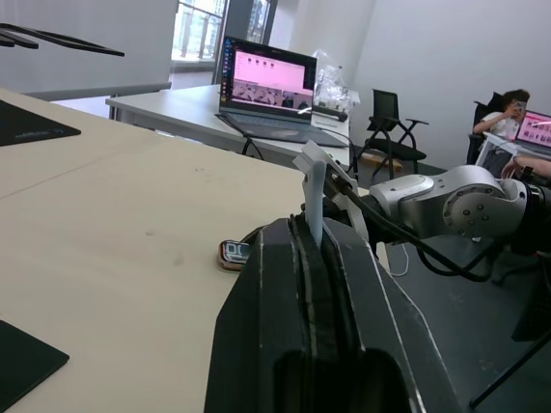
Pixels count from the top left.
Tell me how far into the scene the spot at 96,163 sits, measured from the camera. Use centimeters.
Answer:
Approx. 50 cm.
Tell me how far into the scene the spot at 70,382 sits, measured from the camera. Use centimeters.
Answer:
Approx. 20 cm.
Tell me how far into the scene the spot at 285,241 sits, measured from the camera. Use centimeters.
Answer:
Approx. 7 cm.
